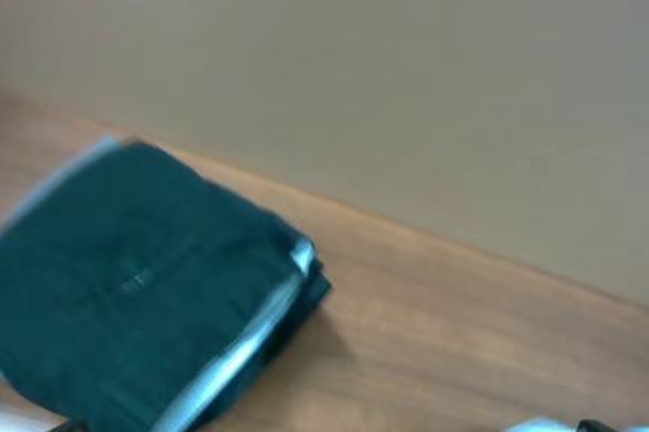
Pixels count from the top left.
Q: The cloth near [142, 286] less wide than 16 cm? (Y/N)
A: N
